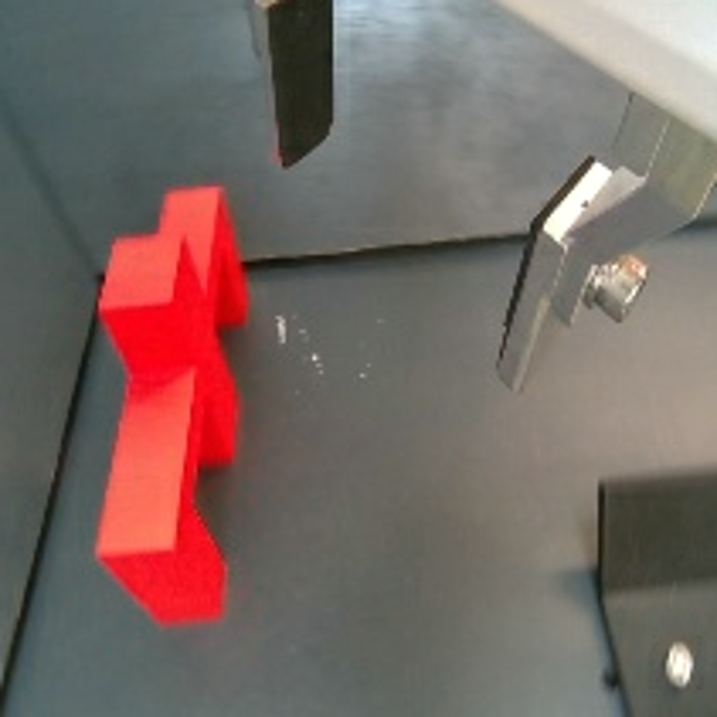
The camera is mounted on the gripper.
In this image, is the spot at pixel (x=626, y=705) over 40 cm away from the camera? Return a boolean.
Answer:
False
Compute the depth of the spot at pixel (x=470, y=246) in camera coordinates. (in centimetres) Leave out the unit.
Answer:
35
Could you work out the distance between the spot at pixel (x=450, y=117) and the spot at pixel (x=538, y=694) in centimetres? Leave out the unit.
Answer:
25
Please identify which of the spot at pixel (x=32, y=351) and the spot at pixel (x=705, y=572) is nearest the camera.
Answer:
spot at pixel (x=705, y=572)
Need depth of the spot at pixel (x=372, y=402) from the camera. (in centimetres) Leave out the unit.
Answer:
30
how far away is the spot at pixel (x=470, y=246) from the spot at pixel (x=372, y=402)
(in centimetres) Leave out the unit.
Answer:
11
Need depth of the spot at pixel (x=450, y=117) from the camera. (in centimetres) Leave out the unit.
Answer:
34
